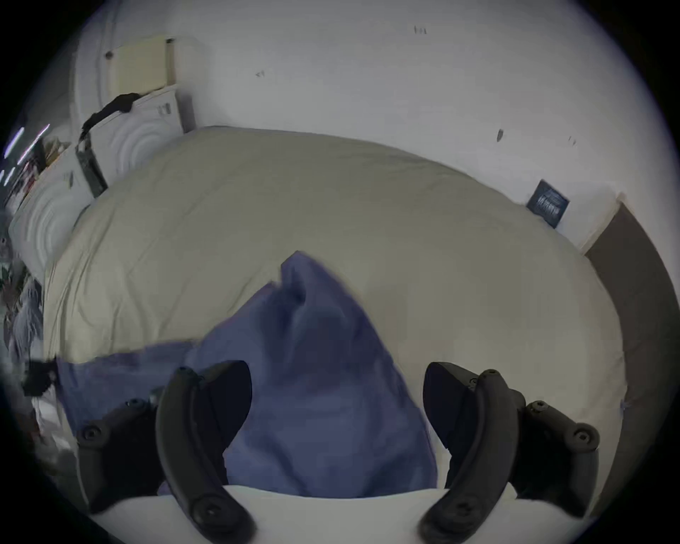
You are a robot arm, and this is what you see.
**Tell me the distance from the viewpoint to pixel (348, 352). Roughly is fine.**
171 millimetres

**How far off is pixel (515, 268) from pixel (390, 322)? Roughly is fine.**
277 millimetres

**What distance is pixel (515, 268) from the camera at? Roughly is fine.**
271 millimetres

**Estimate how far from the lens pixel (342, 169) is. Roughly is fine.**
407 millimetres

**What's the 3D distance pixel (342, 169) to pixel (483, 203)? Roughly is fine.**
360 millimetres

